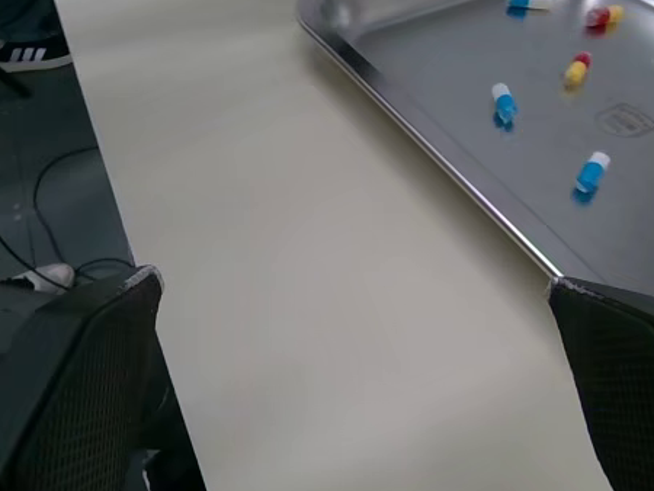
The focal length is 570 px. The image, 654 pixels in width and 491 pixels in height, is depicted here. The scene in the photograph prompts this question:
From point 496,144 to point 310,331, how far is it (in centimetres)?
11.9

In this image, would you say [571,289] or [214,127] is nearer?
[571,289]

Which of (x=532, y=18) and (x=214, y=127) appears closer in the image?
(x=214, y=127)

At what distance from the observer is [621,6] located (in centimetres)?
31.2

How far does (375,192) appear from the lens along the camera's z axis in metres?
0.227

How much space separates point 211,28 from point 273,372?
0.766 ft

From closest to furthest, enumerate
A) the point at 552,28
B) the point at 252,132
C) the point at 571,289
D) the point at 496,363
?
the point at 571,289 < the point at 496,363 < the point at 252,132 < the point at 552,28

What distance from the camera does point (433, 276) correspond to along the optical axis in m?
0.196

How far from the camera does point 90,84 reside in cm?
29.8

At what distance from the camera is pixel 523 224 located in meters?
0.181

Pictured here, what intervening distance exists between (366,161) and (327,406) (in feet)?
0.367

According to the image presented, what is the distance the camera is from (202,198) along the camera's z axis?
0.759 feet

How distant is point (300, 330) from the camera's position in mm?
185

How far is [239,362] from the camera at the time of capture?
0.178m

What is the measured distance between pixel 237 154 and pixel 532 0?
7.54 inches

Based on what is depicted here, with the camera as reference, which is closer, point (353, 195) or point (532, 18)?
point (353, 195)

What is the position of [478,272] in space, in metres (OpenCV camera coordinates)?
(0.052, 0.009, 0.196)

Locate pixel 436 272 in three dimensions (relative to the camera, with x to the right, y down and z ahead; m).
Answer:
(0.038, 0.009, 0.197)

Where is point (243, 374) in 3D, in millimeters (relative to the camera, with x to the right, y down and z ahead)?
(-26, 40, 175)

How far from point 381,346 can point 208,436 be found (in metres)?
0.059

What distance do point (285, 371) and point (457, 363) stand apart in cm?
5.3

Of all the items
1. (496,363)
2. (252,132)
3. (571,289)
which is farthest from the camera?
(252,132)

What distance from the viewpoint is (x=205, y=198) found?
0.759ft
